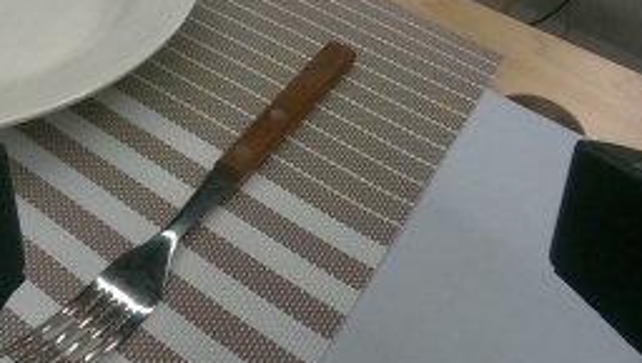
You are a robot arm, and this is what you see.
[request] which is nearer, point x=287, y=151 or point x=121, y=349
Tell me briefly.
[reply] Point x=121, y=349.
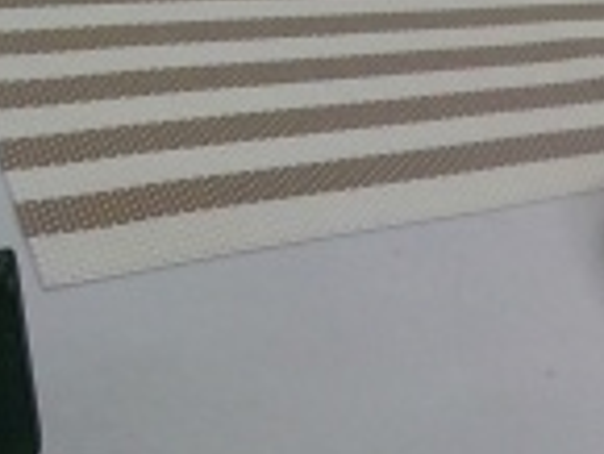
[request] which is nearer, point x=451, y=18 or point x=227, y=156
Tell me briefly.
[reply] Point x=227, y=156.
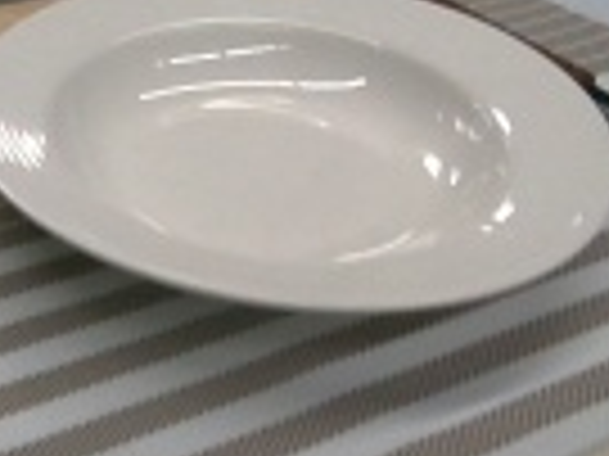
[request] which is nearer, point x=160, y=417 or point x=448, y=322
Tell me briefly.
[reply] Point x=160, y=417.
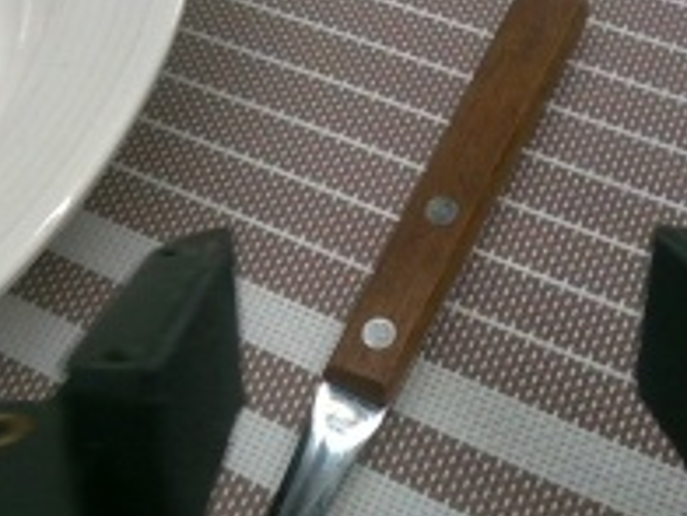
[request] which is nearer, point x=352, y=289 or point x=19, y=472
Tell me briefly.
[reply] Point x=19, y=472.
